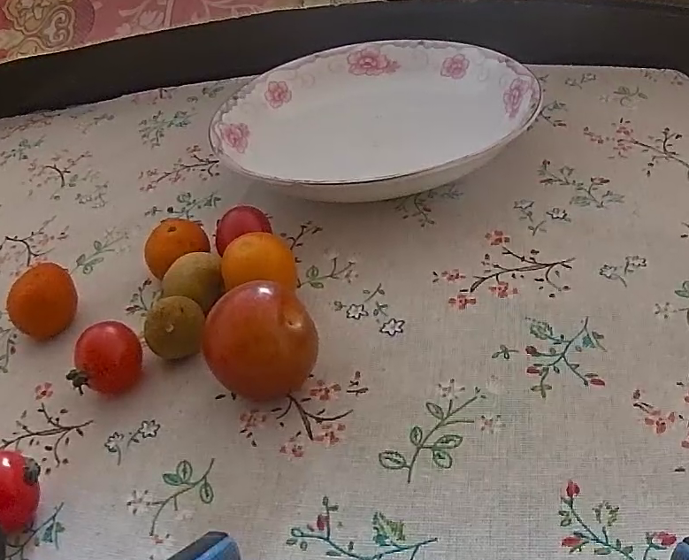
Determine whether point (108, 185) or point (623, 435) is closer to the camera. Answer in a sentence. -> Point (623, 435) is closer.
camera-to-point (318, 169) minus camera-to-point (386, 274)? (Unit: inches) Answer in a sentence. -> Depth difference is 2.6 in.
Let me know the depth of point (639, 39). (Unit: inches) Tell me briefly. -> 16.2 in or so.
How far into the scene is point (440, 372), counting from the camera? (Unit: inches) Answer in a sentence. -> That's 9.4 in.
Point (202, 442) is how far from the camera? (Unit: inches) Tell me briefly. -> Roughly 9.1 in.
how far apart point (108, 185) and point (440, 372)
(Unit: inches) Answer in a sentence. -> The distance is about 10.4 in.
